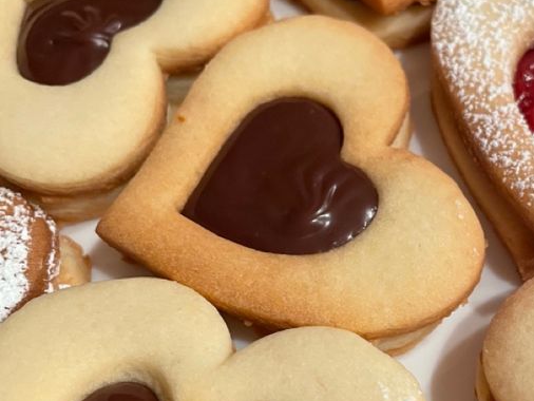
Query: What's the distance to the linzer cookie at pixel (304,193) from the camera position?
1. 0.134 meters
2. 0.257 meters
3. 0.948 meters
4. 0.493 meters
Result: 2
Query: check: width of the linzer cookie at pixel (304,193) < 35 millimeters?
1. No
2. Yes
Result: 1
